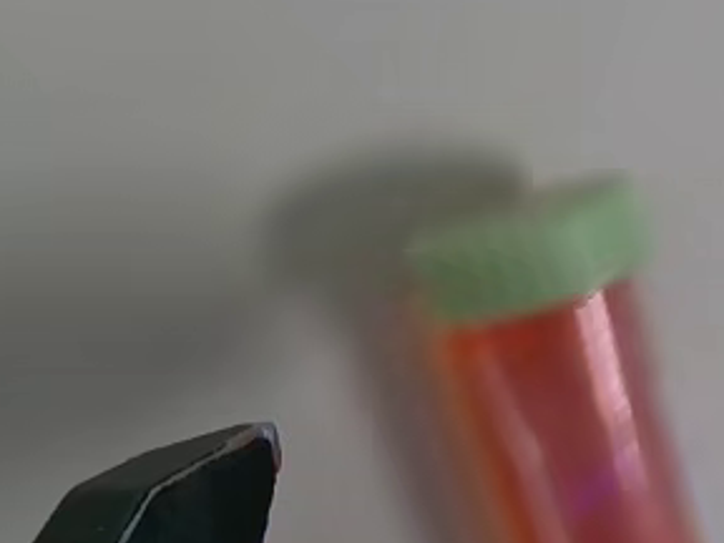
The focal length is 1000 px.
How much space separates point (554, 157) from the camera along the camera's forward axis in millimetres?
160

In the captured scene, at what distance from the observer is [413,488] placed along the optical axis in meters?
0.16

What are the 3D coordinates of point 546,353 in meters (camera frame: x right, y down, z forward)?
(0.026, 0.011, 0.138)

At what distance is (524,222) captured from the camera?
0.13 metres

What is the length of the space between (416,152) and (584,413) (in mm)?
47

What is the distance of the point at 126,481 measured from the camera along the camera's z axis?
0.260 ft

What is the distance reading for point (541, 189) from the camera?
0.16 metres

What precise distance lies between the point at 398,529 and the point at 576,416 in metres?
0.04

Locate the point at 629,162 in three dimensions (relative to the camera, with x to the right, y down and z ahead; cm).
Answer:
(4.5, -1.8, 16.3)

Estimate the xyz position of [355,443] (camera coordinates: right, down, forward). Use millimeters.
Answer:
(-1, 27, 154)

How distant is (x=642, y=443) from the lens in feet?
0.48

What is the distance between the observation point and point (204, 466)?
0.277 feet

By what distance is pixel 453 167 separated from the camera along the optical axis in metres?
0.16

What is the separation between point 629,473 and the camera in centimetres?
14.4
